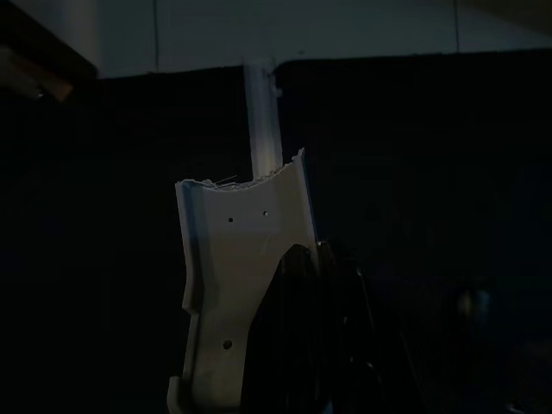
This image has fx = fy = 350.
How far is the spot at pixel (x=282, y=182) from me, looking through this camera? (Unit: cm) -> 13.5cm
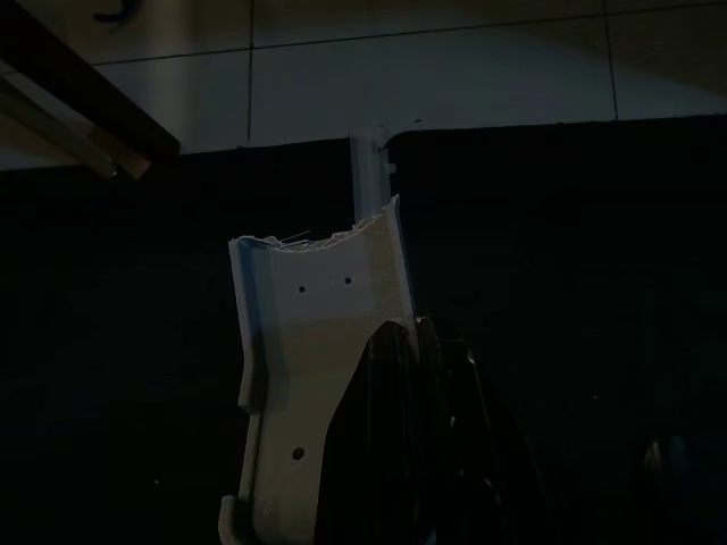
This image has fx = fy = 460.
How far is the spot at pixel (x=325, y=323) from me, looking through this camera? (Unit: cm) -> 13.6cm
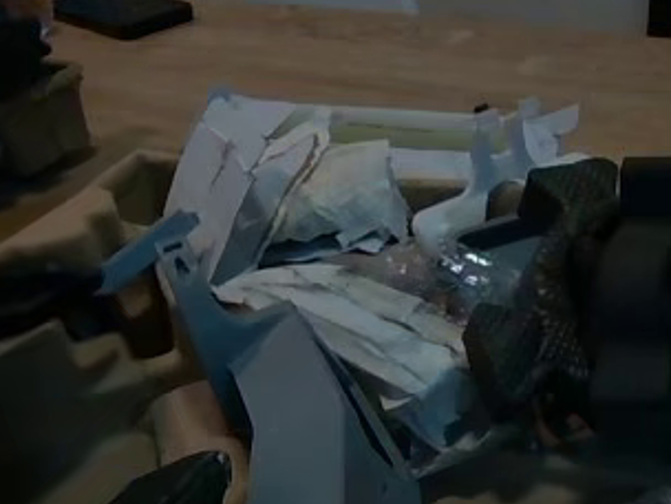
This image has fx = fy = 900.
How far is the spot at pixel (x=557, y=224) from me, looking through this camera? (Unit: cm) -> 27.1cm
